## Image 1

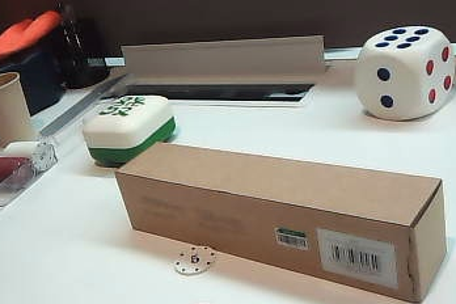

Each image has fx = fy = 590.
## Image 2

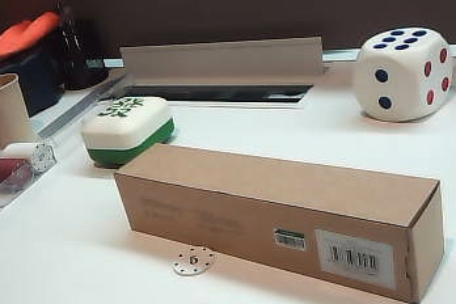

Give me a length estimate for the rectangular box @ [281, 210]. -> 29.2 cm
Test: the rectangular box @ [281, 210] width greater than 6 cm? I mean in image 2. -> yes
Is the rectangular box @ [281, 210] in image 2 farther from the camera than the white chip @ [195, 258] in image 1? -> no
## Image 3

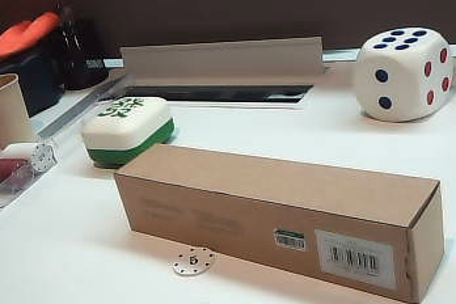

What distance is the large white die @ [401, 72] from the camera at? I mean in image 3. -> 62.7 cm
